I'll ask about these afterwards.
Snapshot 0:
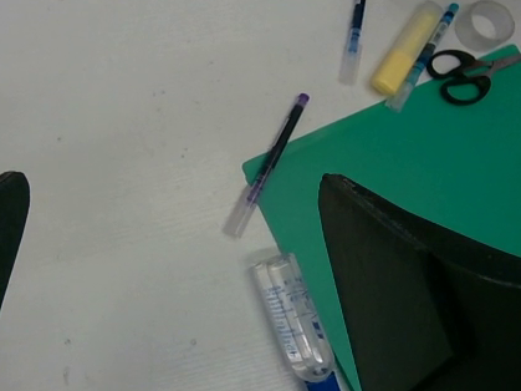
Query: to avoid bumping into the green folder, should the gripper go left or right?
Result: left
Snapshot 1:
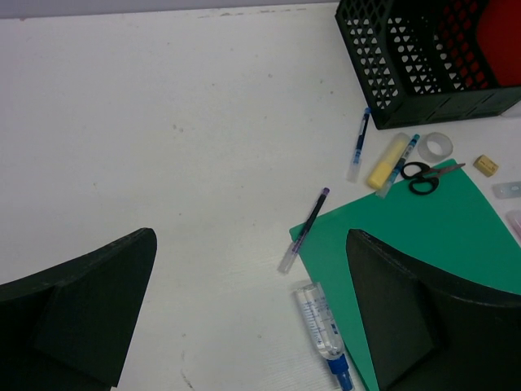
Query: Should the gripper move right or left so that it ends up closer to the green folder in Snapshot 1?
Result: right
